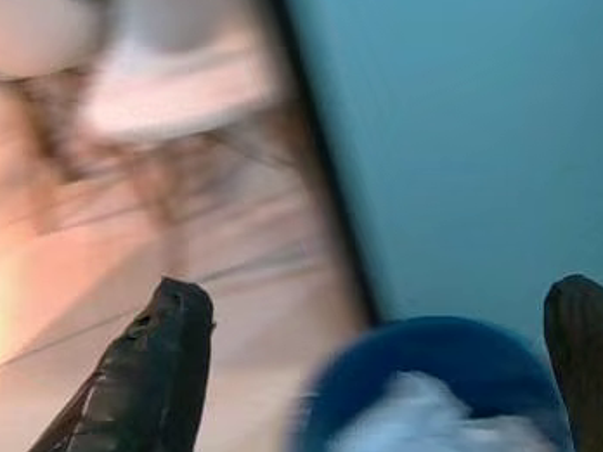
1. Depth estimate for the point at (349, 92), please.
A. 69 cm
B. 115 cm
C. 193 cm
A
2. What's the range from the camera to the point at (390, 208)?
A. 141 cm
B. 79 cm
B
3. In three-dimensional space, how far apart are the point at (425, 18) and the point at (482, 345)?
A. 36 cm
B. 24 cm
A
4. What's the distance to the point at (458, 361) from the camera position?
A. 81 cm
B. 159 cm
A
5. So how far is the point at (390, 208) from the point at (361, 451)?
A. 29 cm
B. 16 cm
A
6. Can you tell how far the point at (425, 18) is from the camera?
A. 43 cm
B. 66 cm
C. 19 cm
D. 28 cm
B
